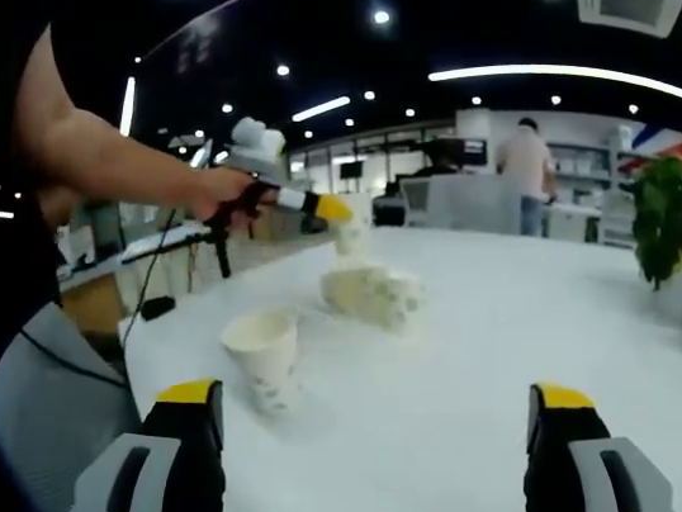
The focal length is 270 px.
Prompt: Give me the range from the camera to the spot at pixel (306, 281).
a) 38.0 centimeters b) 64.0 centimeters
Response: b

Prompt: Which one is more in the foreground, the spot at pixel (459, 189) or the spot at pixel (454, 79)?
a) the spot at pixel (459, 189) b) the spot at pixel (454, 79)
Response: a

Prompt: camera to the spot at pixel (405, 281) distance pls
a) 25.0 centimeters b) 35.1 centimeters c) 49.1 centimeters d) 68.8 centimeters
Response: b

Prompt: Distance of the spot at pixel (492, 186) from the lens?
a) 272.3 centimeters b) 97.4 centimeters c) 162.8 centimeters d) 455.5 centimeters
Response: b

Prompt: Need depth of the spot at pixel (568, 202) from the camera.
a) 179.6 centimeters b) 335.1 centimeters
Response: b

